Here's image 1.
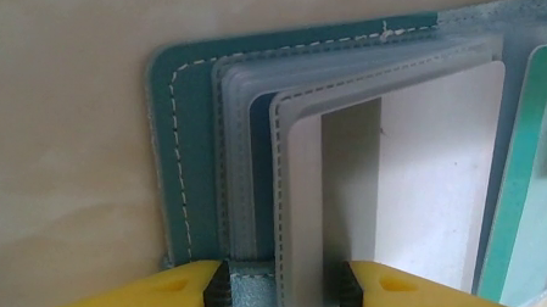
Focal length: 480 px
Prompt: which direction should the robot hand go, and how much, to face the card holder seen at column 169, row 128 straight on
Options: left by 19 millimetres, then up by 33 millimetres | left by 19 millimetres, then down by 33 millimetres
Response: left by 19 millimetres, then up by 33 millimetres

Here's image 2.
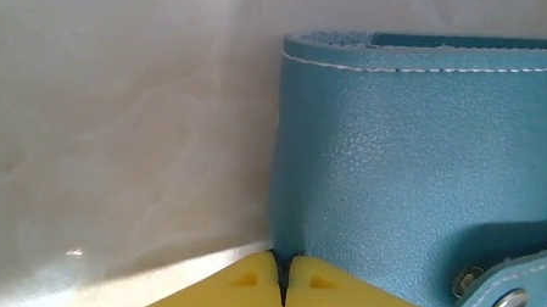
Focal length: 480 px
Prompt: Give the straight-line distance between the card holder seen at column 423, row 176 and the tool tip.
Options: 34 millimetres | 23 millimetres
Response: 34 millimetres

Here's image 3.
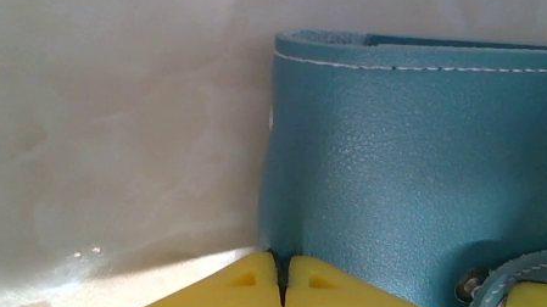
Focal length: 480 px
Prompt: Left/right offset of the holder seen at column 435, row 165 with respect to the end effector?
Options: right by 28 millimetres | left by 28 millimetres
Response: right by 28 millimetres

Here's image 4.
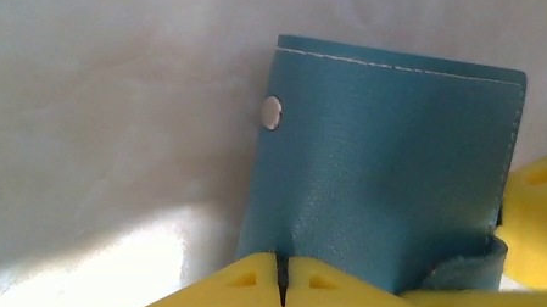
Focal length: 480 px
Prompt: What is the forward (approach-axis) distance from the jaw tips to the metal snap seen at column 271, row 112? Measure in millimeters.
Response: 17 millimetres

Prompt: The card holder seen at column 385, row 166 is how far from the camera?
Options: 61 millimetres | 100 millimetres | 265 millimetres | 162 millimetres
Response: 100 millimetres

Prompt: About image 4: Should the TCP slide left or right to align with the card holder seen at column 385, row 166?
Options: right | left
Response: right

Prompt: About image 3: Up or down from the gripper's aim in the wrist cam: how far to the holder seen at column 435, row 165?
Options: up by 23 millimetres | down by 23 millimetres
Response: up by 23 millimetres

